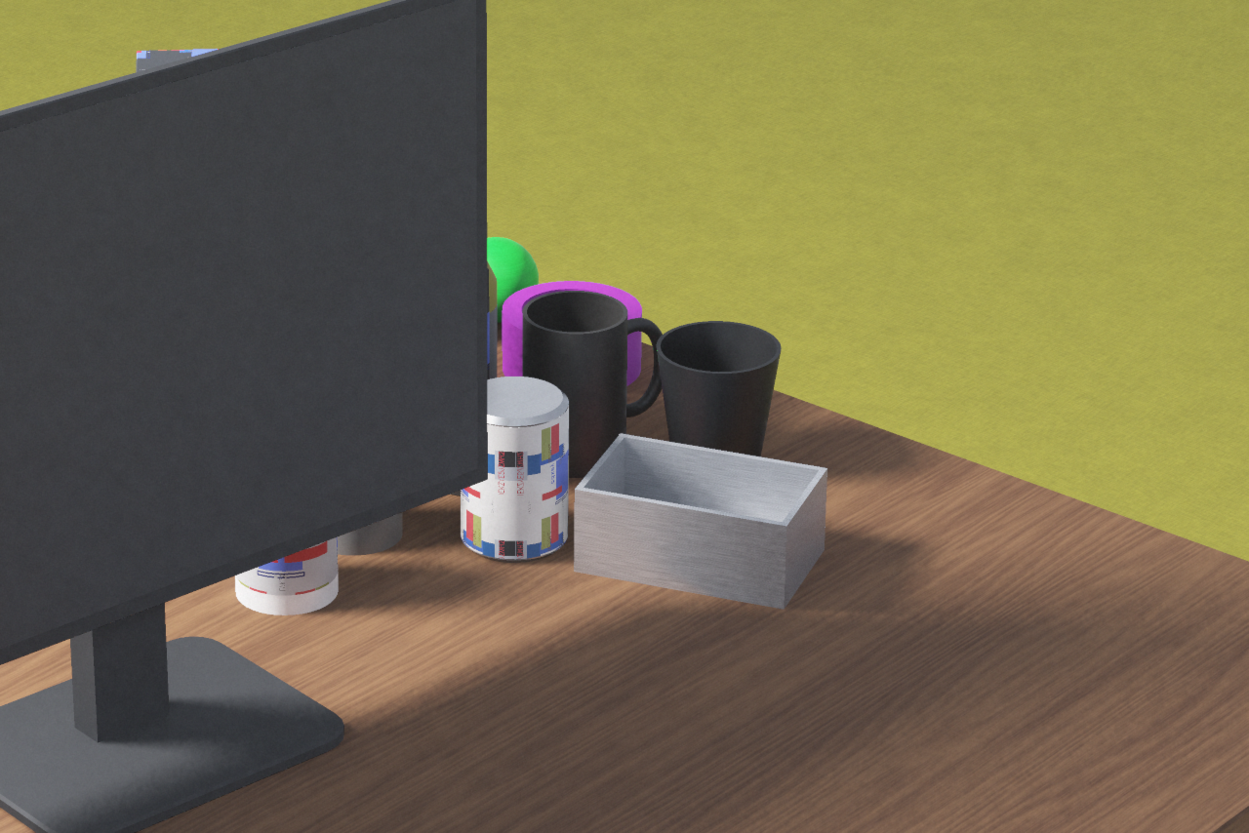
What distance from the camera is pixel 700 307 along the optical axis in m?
5.443

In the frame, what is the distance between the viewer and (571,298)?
2944 millimetres

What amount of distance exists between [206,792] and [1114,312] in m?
3.087

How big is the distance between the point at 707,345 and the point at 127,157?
652 millimetres

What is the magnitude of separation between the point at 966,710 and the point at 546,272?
2.947 m

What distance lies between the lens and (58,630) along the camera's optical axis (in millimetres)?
2500

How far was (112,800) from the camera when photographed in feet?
8.217

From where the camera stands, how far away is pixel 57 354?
242.5cm

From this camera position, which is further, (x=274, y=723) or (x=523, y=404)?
(x=523, y=404)

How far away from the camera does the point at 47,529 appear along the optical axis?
2466 mm

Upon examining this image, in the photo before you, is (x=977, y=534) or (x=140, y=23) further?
(x=140, y=23)

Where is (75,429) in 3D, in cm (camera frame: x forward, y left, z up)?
(245.4, 32.8, -0.8)

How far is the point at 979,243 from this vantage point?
5.648 meters

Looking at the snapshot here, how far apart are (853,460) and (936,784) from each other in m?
0.451

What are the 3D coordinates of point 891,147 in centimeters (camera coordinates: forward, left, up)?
(595.7, -38.7, 39.0)

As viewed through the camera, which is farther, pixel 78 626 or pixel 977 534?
pixel 977 534

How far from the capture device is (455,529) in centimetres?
285.4
